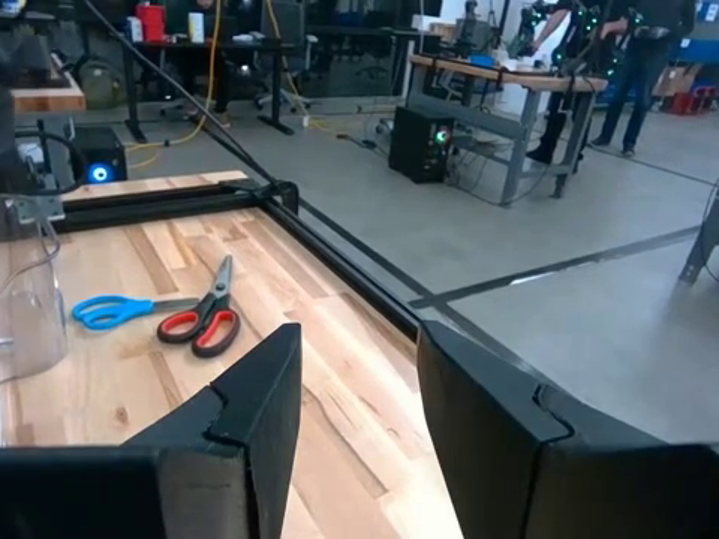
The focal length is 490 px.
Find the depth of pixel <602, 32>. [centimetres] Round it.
328 centimetres
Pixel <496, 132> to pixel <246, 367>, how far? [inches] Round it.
140 inches
